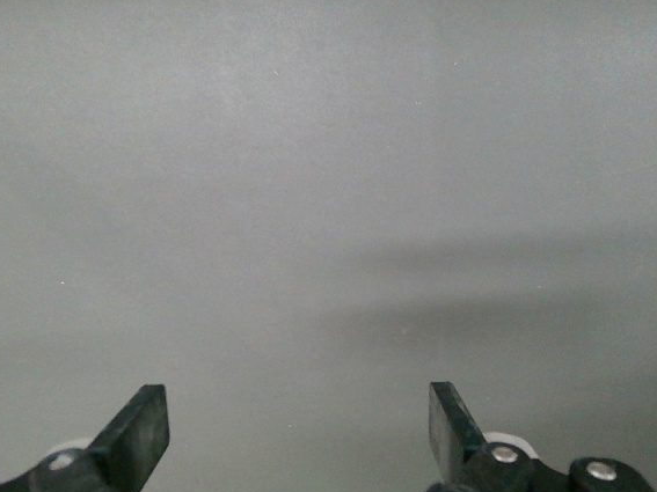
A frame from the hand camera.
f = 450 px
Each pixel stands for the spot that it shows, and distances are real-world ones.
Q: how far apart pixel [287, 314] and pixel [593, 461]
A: 432 mm
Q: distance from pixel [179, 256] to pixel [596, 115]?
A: 471 mm
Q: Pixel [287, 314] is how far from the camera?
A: 517 mm
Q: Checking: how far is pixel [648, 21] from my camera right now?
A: 438 mm
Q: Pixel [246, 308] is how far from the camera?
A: 518 mm
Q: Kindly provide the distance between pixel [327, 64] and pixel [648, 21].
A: 319 mm
